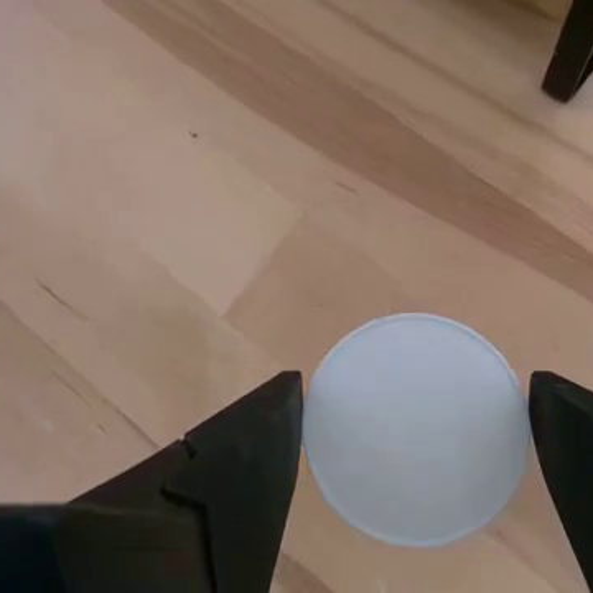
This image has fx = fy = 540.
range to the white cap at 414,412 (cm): 10.6
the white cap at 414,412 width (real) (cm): 4.4
